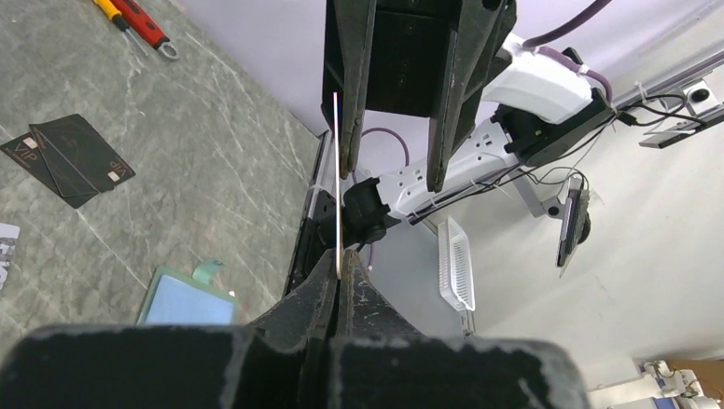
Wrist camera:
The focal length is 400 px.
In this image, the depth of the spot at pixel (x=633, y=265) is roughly 4.8 ft.
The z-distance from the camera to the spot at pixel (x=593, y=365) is 6.8 ft.
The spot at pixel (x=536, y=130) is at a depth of 1.7 ft.
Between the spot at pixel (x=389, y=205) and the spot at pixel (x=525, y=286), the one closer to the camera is the spot at pixel (x=389, y=205).
